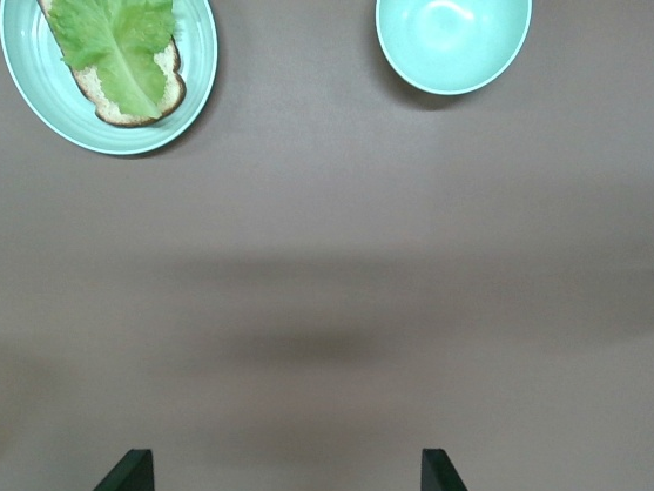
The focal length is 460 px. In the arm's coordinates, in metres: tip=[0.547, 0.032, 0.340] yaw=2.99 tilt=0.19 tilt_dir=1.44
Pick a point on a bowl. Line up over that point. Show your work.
Bowl: pixel (447, 46)
Where the gripper would land: (306, 257)
Gap right in the image ≈ 0.140 m
Gap up in the image ≈ 0.205 m
Image right, in the arm's axes = (cos(yaw), sin(yaw)) = (cos(2.99), sin(2.99)) = (-0.989, 0.151)
Image up, in the arm's axes = (-sin(yaw), cos(yaw)) = (-0.151, -0.989)
Move = gap right × image right + gap up × image up = 0.140 × (-0.989, 0.151) + 0.205 × (-0.151, -0.989) = (-0.169, -0.182) m
Target = tip + move = (0.547, 0.032) + (-0.169, -0.182) = (0.378, -0.150) m
Distance to move = √((-0.169)² + (-0.182)²) = 0.248 m
Lined up before the move (within 0.02 m)? 0.248 ≥ 0.02, so no
